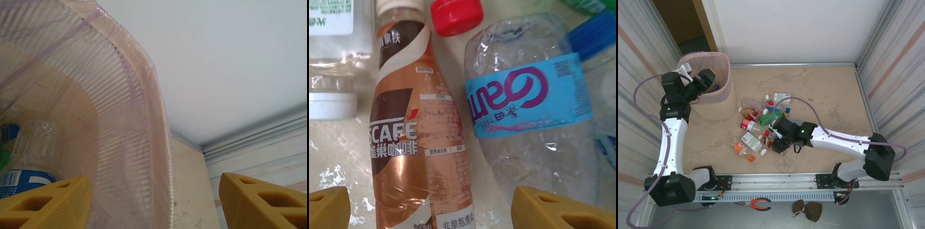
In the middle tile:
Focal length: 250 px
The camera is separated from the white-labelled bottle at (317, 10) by 15 centimeters.
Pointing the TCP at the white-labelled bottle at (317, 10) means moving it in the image up.
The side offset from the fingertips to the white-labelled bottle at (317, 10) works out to 7 centimeters left.
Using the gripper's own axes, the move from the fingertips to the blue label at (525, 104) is 5 centimeters right, 1 centimeter up and 5 centimeters forward.
